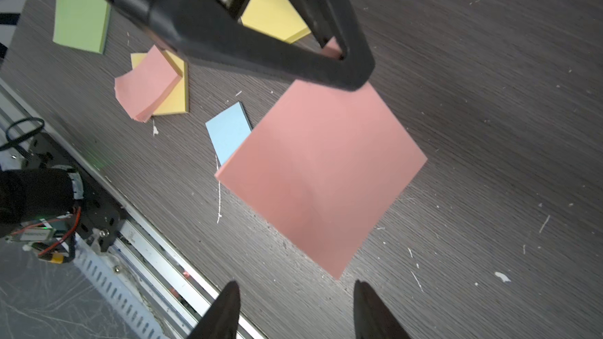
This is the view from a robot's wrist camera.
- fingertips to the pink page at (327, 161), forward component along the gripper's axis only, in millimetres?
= 31
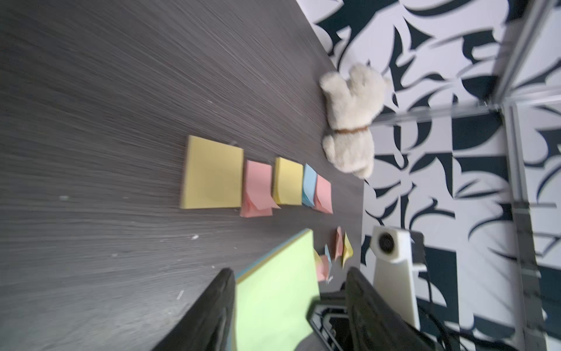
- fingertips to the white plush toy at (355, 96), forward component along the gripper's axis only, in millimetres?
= 397
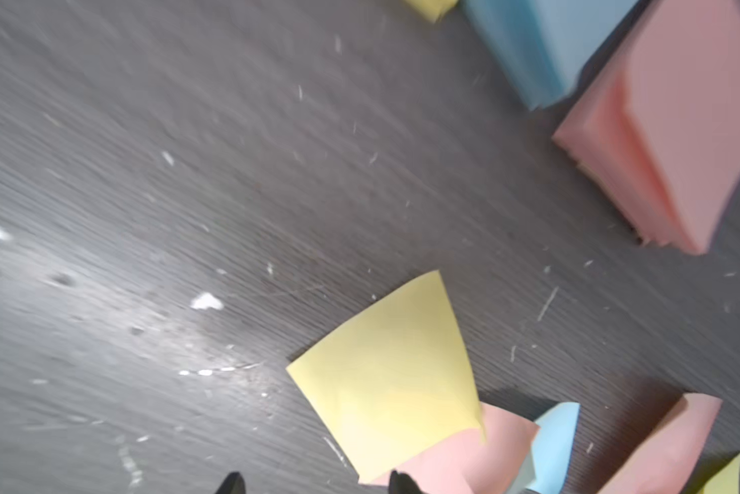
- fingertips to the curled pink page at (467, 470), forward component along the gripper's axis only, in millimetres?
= 53
